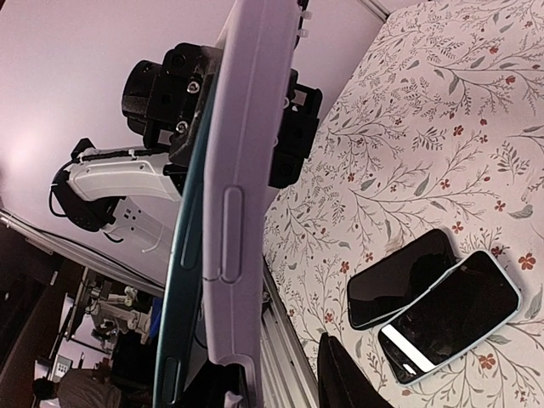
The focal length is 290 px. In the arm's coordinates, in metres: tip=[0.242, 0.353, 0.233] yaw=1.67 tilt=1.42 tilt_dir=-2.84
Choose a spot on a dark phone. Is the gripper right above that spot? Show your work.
Dark phone: pixel (389, 285)
Spot straight below the gripper: (484, 373)
Offset right in the image ≈ -0.063 m
Offset up in the image ≈ 0.137 m
Image right, in the arm's axes = (cos(yaw), sin(yaw)) = (cos(1.67), sin(1.67)) = (-0.099, 0.995)
Image up, in the arm's axes = (-sin(yaw), cos(yaw)) = (-0.995, -0.099)
Move = offset right × image right + offset up × image up = -0.063 × (-0.099, 0.995) + 0.137 × (-0.995, -0.099) = (-0.130, -0.076) m
New position = tip + move = (0.242, 0.353) + (-0.130, -0.076) = (0.112, 0.277) m
Length of the move = √((-0.130)² + (-0.076)²) = 0.151 m
Lined up (within 0.02 m)? 0.151 ≥ 0.02, so no
